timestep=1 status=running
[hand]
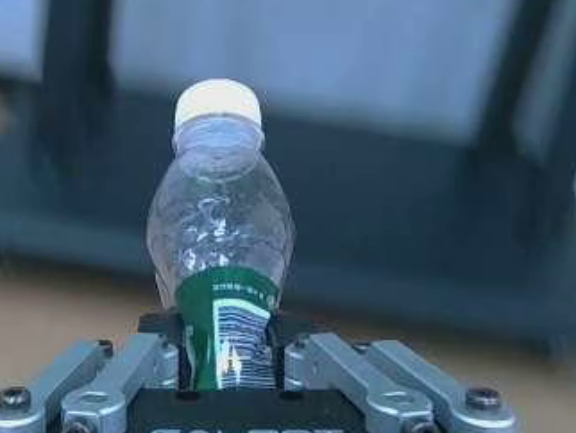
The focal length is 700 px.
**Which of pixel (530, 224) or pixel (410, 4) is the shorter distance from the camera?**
pixel (530, 224)

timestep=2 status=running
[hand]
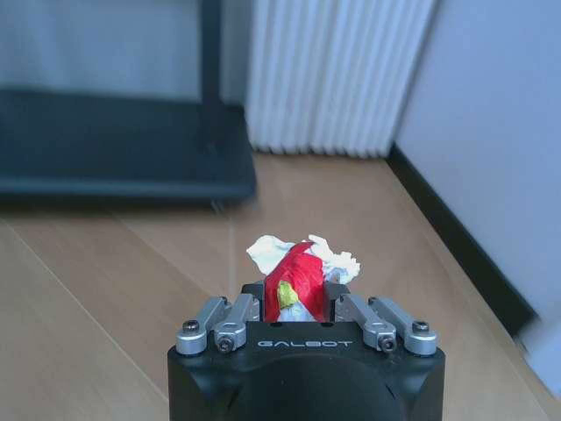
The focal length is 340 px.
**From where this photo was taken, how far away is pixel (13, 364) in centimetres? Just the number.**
41.0

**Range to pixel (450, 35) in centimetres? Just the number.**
71.7

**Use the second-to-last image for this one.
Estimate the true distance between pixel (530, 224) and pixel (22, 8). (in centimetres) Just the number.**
69.9

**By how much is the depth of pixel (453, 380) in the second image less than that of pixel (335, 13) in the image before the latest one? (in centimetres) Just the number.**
45.9

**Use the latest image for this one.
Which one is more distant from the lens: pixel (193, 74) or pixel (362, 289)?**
pixel (193, 74)

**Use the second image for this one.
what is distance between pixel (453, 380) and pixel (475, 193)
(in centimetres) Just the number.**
34.8

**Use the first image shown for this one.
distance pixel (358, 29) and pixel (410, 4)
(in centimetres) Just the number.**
7.3

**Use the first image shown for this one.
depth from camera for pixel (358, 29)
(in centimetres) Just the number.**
94.3

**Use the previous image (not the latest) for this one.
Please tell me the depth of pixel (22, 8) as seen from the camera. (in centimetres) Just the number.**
91.9

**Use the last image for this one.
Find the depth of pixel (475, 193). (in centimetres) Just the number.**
65.0

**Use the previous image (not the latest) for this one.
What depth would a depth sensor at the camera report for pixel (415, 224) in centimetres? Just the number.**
72.0

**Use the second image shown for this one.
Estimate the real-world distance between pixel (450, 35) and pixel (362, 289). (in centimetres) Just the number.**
56.7

